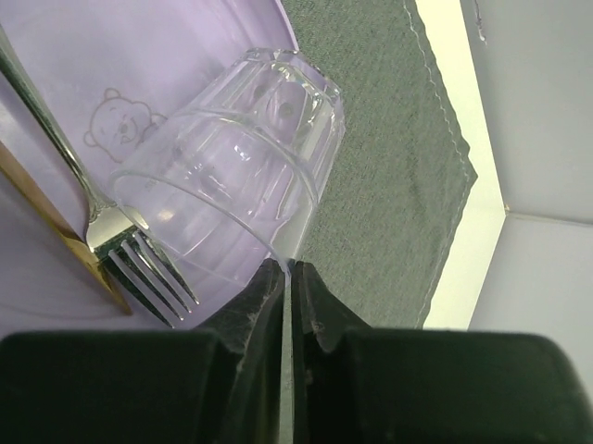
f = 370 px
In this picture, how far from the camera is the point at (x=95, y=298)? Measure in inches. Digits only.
6.6
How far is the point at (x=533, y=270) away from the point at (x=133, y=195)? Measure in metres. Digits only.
0.778
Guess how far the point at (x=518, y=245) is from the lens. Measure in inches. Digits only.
29.6
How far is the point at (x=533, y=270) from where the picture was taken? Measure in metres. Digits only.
0.715
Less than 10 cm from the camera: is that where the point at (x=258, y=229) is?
no
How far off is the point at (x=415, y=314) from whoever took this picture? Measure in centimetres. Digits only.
46.6
